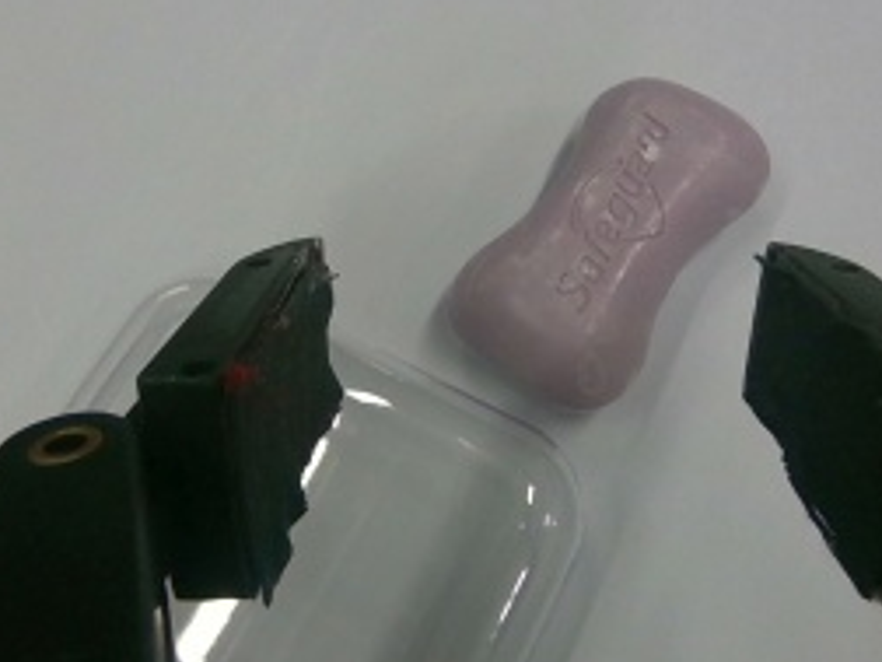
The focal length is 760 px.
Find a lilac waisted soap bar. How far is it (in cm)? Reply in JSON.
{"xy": [659, 173], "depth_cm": 18.9}
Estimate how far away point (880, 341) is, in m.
0.077
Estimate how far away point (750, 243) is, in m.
0.211
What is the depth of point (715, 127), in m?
0.194
